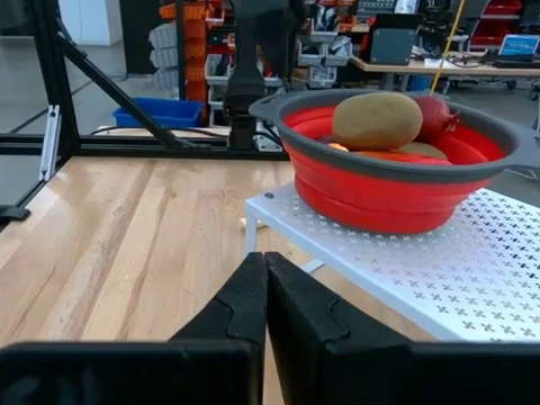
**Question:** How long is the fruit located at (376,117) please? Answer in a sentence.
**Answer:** End to end, the fruit located at (376,117) spans about 2.8 inches.

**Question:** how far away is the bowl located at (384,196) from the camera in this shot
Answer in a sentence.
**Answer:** In camera coordinates, the bowl located at (384,196) has a depth of 10.1 inches.

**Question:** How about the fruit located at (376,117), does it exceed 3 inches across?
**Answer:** No.

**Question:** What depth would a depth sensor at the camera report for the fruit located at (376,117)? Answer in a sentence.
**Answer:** Relative to the camera, the fruit located at (376,117) sits at a depth of 11.6 inches.

